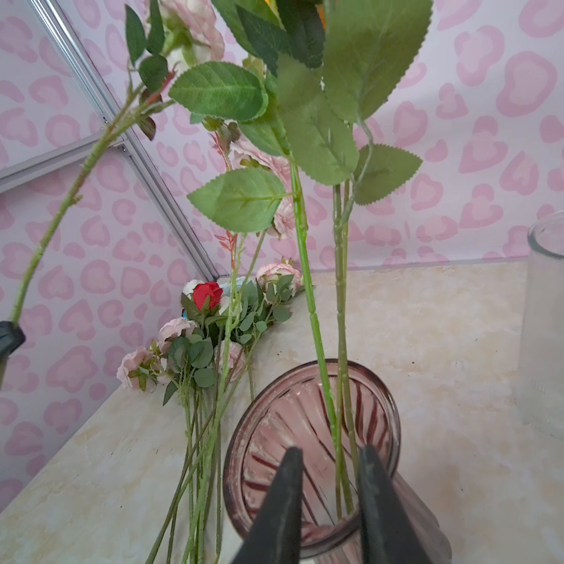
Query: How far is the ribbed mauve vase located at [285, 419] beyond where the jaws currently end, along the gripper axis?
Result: 7.8 cm
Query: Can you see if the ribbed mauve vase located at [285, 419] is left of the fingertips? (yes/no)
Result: yes
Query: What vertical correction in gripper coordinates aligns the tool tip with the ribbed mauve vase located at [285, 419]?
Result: 7.2 cm down
